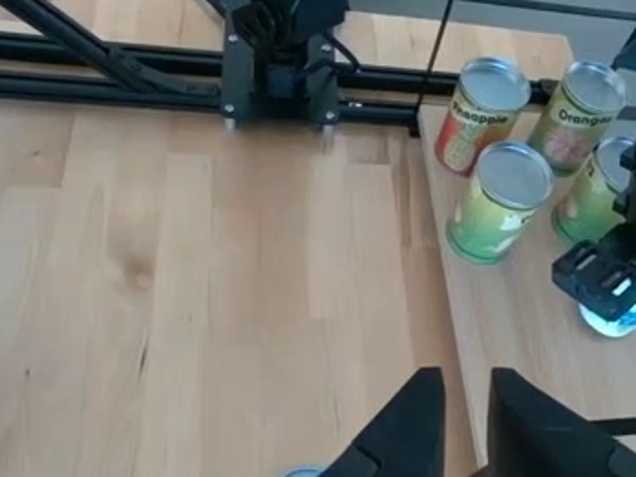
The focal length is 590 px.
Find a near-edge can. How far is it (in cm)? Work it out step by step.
Position in the image: (512, 183)
Edge pixels: (457, 253), (533, 150)
Size in pixels = √((533 - 457)² + (253 - 150)²) = 128 px
True size ≈ 11.7 cm
Distance = focal length · true size / size in pixels = 590 · 11.7 / 128 = 53.9 cm
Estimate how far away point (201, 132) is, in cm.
63.5
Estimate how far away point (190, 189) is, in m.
0.600
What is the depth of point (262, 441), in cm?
49.8
